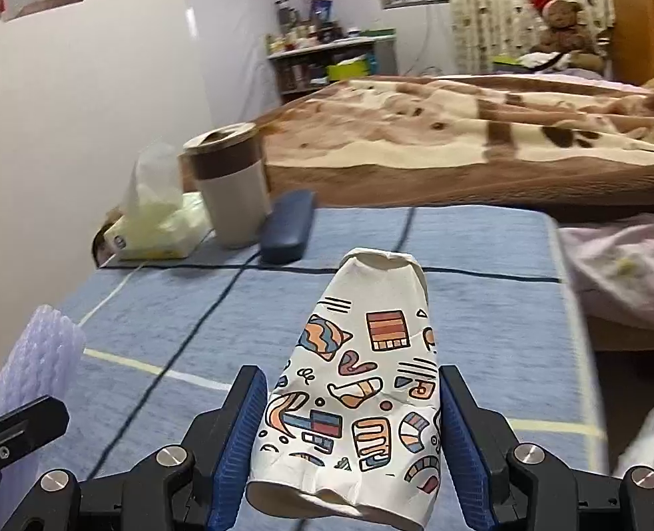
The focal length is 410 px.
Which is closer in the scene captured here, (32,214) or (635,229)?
(635,229)

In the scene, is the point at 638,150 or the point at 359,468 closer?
the point at 359,468

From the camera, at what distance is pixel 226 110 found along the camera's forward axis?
2.042 metres

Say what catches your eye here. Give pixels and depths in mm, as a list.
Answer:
- crushed paper cup [361, 400]: 102 mm

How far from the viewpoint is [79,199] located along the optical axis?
4.282ft

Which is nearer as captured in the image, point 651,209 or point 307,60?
point 651,209

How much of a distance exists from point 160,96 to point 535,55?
2.019 meters

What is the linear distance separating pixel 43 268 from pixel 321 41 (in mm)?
2059

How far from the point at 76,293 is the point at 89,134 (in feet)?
3.723

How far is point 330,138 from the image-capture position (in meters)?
0.969

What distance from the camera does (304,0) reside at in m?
2.369

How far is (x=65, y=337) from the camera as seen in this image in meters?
0.157

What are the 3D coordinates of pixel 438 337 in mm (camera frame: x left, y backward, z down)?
(-82, -292, 53)

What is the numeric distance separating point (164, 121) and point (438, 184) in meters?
1.452

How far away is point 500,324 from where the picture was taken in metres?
0.288

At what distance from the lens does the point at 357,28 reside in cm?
242.9

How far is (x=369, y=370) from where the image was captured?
107mm

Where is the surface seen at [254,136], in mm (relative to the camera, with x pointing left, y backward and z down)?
(83, -447, -147)
